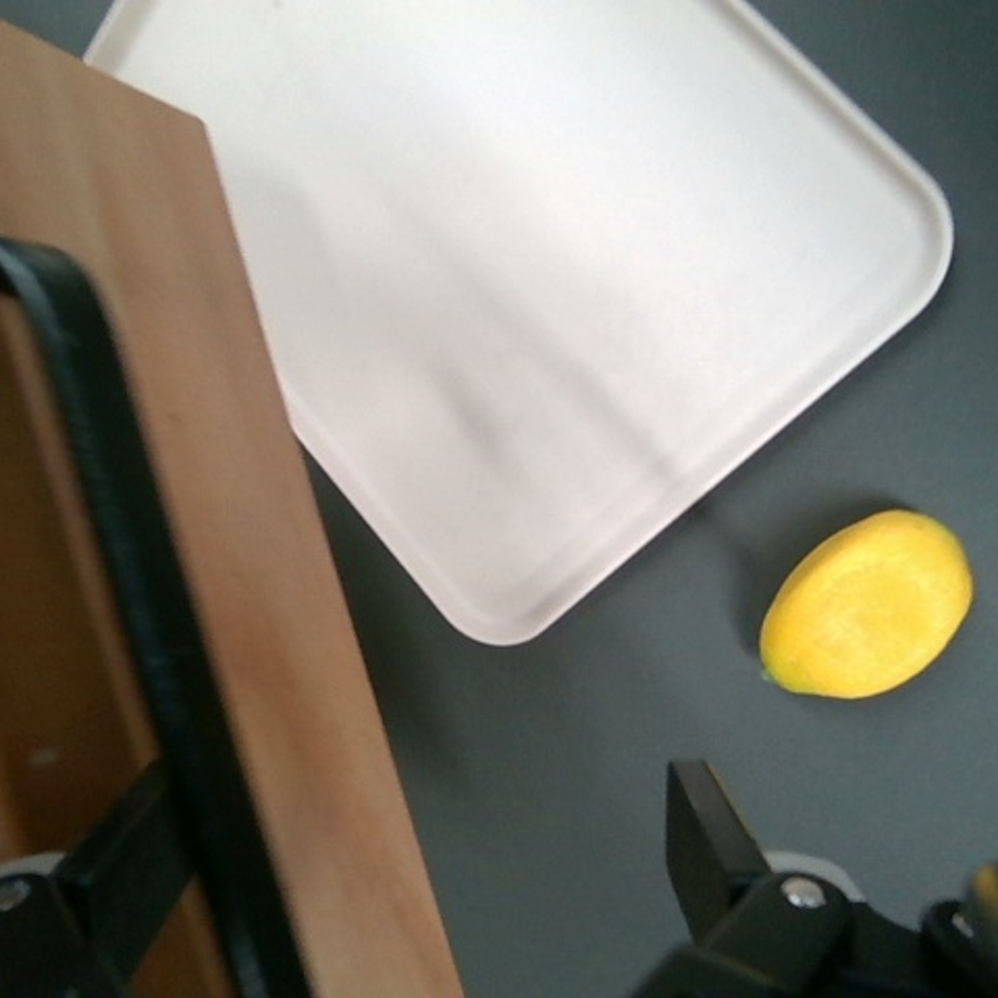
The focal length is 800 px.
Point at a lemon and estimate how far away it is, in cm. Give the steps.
Location: (872, 603)
Opposite edges: (788, 689), (947, 530)
Apparent size = √((947 − 788)² + (689 − 530)²) = 225 px
Actual size ≈ 8.3 cm
Depth = focal length × actual size / apparent size = 800 × 8.3 / 225 = 29.5 cm
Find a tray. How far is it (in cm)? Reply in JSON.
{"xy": [568, 248], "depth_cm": 35.0}
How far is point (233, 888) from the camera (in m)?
0.13
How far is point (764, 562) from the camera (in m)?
0.34
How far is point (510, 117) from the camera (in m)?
0.35
